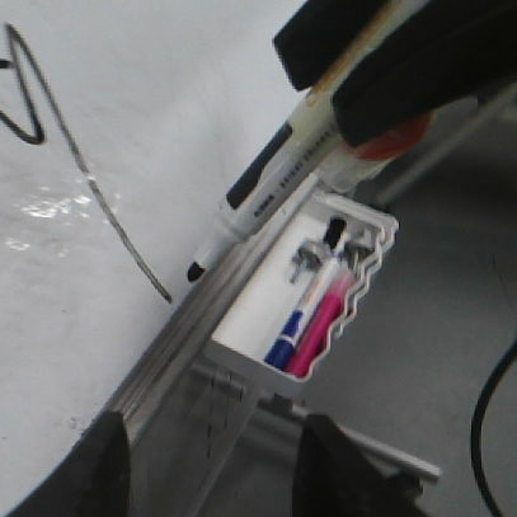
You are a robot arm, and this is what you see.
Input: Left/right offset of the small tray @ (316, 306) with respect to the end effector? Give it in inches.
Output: right: 3.5 in
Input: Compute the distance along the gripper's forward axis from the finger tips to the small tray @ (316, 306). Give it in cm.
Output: about 36.3 cm
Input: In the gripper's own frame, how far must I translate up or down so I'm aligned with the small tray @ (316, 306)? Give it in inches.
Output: down: 4.9 in
